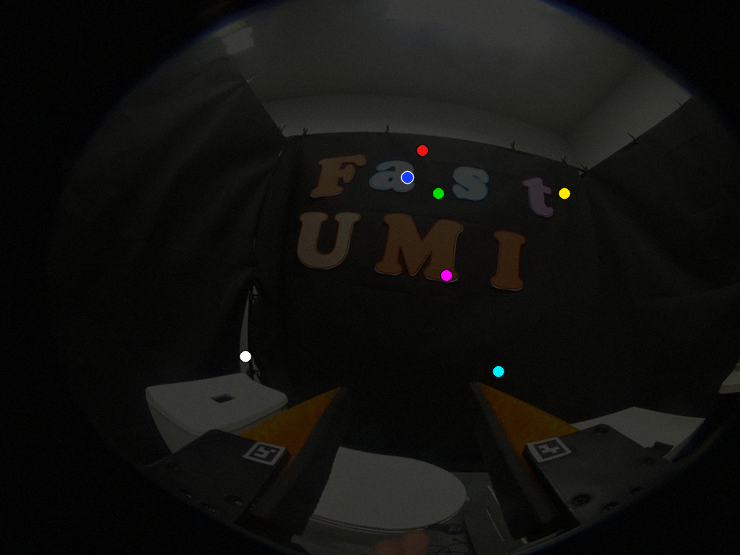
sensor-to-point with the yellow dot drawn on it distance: 3.5 ft
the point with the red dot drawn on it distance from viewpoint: 4.2 ft
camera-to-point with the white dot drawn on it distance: 4.7 ft
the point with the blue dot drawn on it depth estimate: 4.2 ft
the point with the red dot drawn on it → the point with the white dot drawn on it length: 6.1 ft
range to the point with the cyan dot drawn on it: 3.5 ft
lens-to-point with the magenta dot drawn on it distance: 3.8 ft
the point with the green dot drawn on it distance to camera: 4.0 ft
